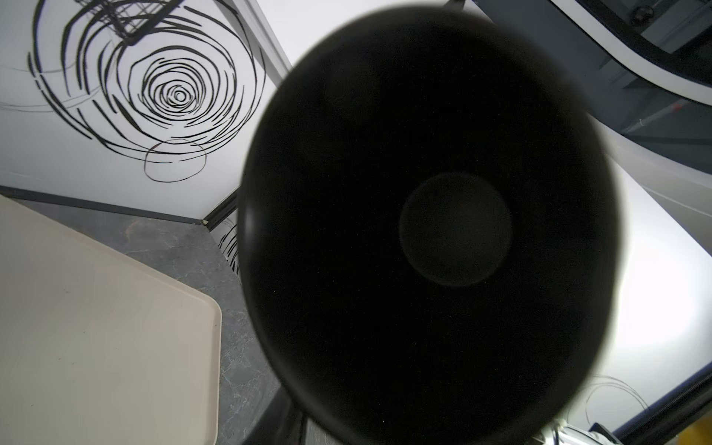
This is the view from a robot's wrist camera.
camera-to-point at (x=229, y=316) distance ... 55.1 centimetres
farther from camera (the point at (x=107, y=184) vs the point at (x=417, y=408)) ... the point at (x=107, y=184)
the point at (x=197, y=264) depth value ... 57.1 centimetres
